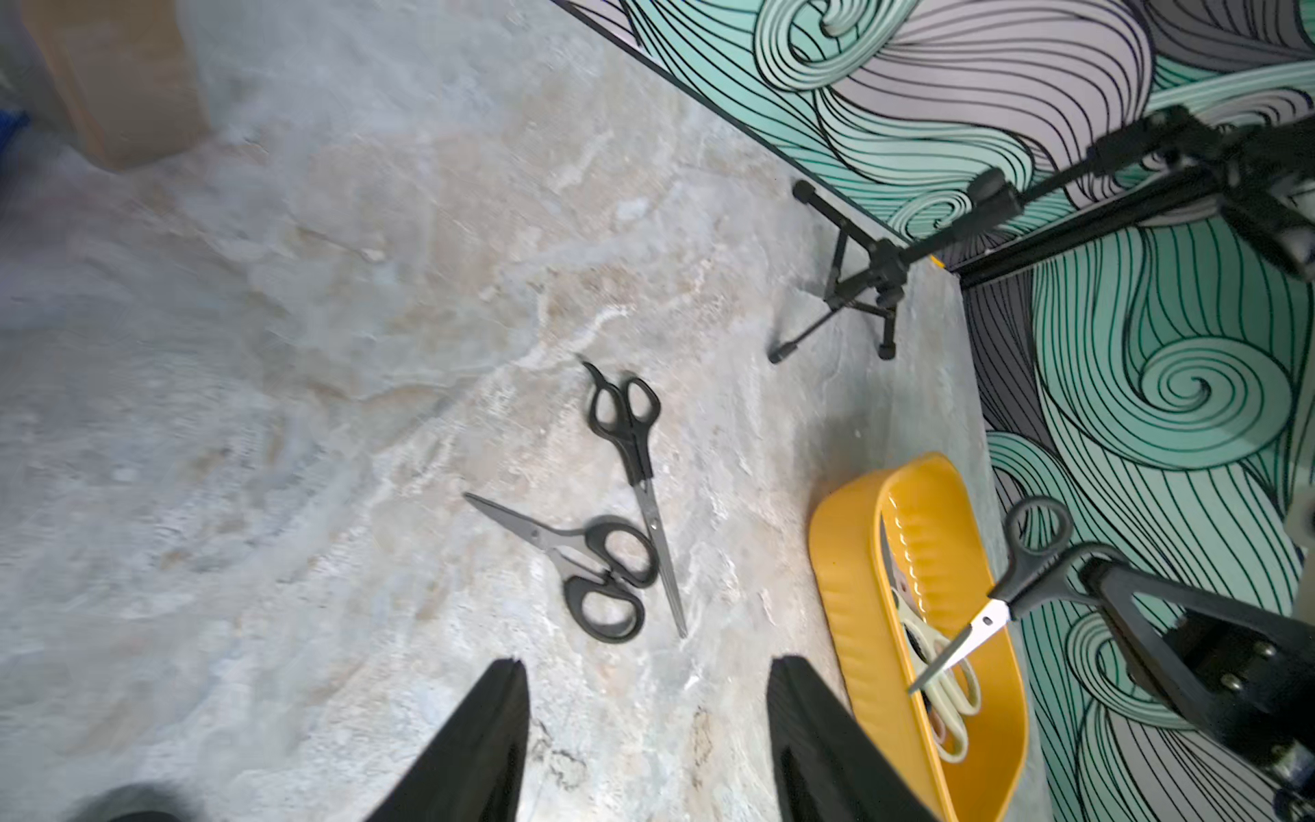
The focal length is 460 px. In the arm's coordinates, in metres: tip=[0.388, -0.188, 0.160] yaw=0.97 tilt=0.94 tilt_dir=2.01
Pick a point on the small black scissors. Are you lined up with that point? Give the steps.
Small black scissors: at (1034, 580)
Going straight down, the gripper lands at: (462, 619)
Gap right in the image ≈ 0.294 m
Gap up in the image ≈ 0.013 m
Image right, in the arm's axes = (cos(yaw), sin(yaw)) = (cos(0.97), sin(0.97)) = (0.565, 0.825)
Image up, in the arm's axes = (-sin(yaw), cos(yaw)) = (-0.825, 0.565)
Move = gap right * image right + gap up * image up = 0.294 * (0.565, 0.825) + 0.013 * (-0.825, 0.565) = (0.155, 0.250) m
Target = tip + move = (0.388, -0.188) + (0.155, 0.250) = (0.543, 0.062) m
Length of the move = sqrt(0.155^2 + 0.250^2) = 0.294 m
Lined up (within 0.02 m)? 0.294 >= 0.02, so no
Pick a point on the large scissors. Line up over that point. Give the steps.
Large scissors: at (627, 426)
Going straight down, the gripper lands at: (462, 619)
Gap right in the image ≈ 0.083 m
Gap up in the image ≈ 0.099 m
Image right, in the arm's axes = (cos(yaw), sin(yaw)) = (cos(0.97), sin(0.97)) = (0.565, 0.825)
Image up, in the arm's axes = (-sin(yaw), cos(yaw)) = (-0.825, 0.565)
Move = gap right * image right + gap up * image up = 0.083 * (0.565, 0.825) + 0.099 * (-0.825, 0.565) = (-0.035, 0.124) m
Target = tip + move = (0.388, -0.188) + (-0.035, 0.124) = (0.353, -0.064) m
Length of the move = sqrt((-0.035)^2 + 0.124^2) = 0.129 m
Lined up already (within 0.02 m)? 0.129 >= 0.02, so no
